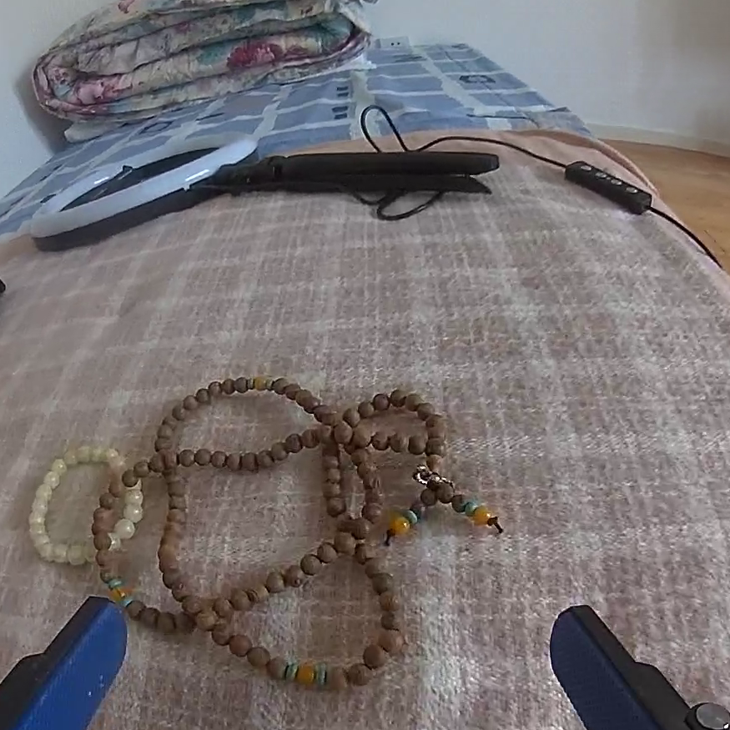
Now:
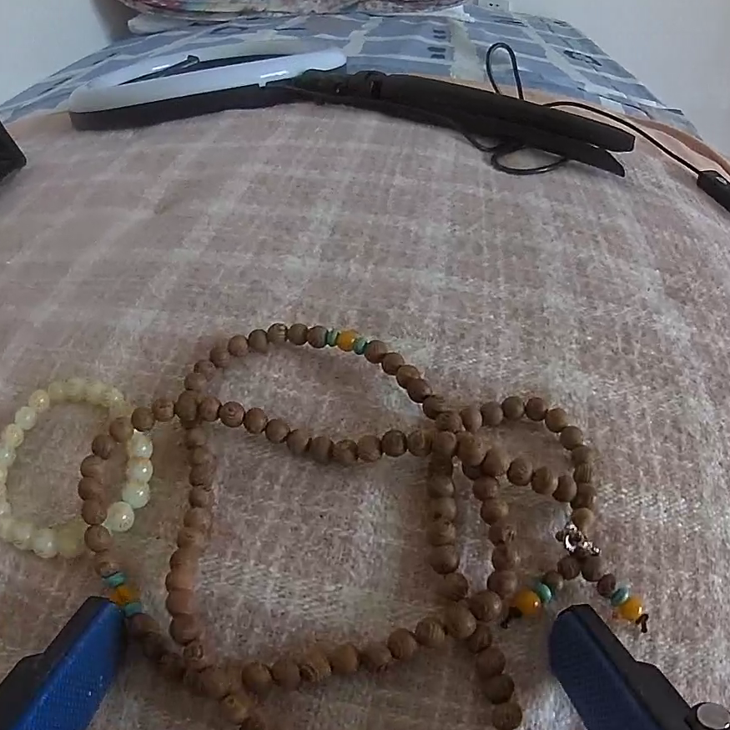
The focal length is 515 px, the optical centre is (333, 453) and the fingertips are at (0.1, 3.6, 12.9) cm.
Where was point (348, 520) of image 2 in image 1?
[272, 497]
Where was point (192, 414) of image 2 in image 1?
[161, 466]
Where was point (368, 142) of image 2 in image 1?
[275, 222]
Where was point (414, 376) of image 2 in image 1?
[306, 397]
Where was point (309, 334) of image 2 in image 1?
[236, 384]
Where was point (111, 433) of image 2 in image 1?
[110, 491]
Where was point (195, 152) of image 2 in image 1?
[142, 259]
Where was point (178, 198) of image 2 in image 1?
[134, 302]
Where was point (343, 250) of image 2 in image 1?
[259, 318]
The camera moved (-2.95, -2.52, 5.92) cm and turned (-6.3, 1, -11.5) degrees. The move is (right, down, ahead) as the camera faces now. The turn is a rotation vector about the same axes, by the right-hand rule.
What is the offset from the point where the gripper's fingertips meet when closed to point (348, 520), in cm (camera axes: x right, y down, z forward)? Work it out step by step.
Match in image 1: (272, 497)
Lens distortion: small
Without the rotation = (272, 497) rotated by (6.3, -1, 11.5) degrees = (261, 427)
Parallax in y = 427 - 520 = -93 px
Pixels from centre = 427 - 453 = -26 px
Depth = (focal length * move down - pixels from centre * move ahead) / parallax = (515 * (-2.52) - (-26) * 5.92) / (-93) = (-1297.8 - (-153.92)) / (-93) = -1143.88 / (-93) = 12.3 cm
Right of the camera = (x - centre x) * depth / focal length = (348 - 333) * 12.3 / 515 = 0.4 cm
Down from the camera = (y - centre y) * depth / focal length = (520 - 453) * 12.3 / 515 = 1.6 cm
From the fingertips = (right, down, depth) - fingertips = (0.4, 1.6, 12.3) - (0.1, 3.6, 12.9) = (0.3, -2.0, -0.6) cm
Between the fingers? no
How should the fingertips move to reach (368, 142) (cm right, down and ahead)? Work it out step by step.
Match in image 1: (275, 222)
Lens distortion: too large to triangulate
Depth: about 25.5 cm
Right of the camera: about 2.0 cm
Down from the camera: about -17.8 cm
From the fingertips = (right, down, depth) - fingertips = (2.0, -17.8, 25.5) - (0.1, 3.6, 12.9) = (1.9, -21.4, 12.6) cm
Between the fingers? no
